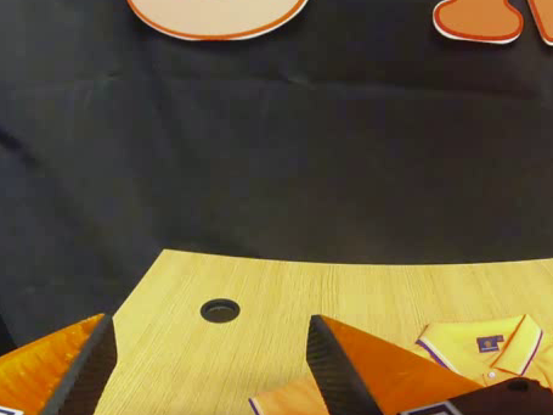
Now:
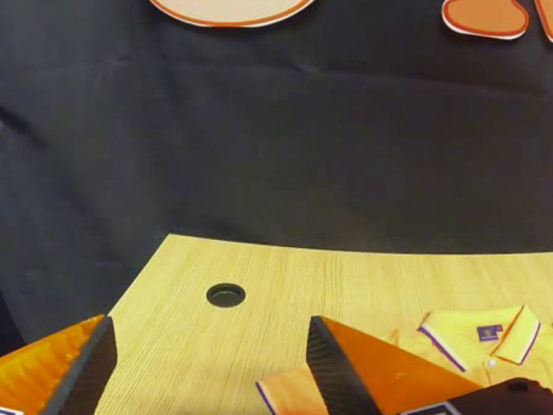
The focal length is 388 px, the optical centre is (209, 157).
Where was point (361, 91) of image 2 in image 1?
[353, 102]
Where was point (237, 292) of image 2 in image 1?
[232, 308]
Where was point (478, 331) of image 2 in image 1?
[477, 342]
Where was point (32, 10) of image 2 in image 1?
[20, 26]
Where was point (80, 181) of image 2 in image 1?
[73, 198]
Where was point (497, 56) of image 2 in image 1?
[492, 61]
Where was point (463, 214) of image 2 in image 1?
[462, 223]
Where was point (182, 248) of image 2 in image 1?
[178, 263]
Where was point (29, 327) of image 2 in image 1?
[28, 343]
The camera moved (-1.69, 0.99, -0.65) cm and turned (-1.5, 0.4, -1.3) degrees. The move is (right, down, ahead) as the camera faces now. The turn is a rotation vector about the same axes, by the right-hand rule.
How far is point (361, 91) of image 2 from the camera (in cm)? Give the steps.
Same point in image 1: (353, 102)
Lens distortion: too large to triangulate
Depth by eye ~ 48.6 cm
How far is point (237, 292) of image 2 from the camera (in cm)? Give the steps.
Same point in image 1: (232, 308)
Lens distortion: too large to triangulate
Depth by eye ~ 56.9 cm
